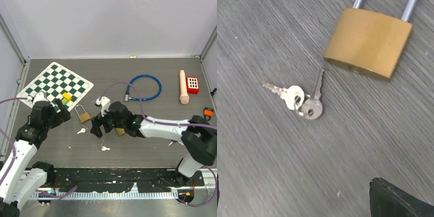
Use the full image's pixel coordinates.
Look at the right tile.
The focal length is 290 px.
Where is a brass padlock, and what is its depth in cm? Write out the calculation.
Position in the image: (369, 38)
Opposite edges: (342, 11), (408, 38)
Apparent size = sqrt((408 - 342)**2 + (38 - 11)**2) = 71 px
Actual size ~ 5.7 cm
Distance from the camera = focal length * actual size / apparent size = 290 * 5.7 / 71 = 23.3 cm
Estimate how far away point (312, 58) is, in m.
0.25
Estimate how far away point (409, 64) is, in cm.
22.5
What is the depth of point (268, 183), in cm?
25.0
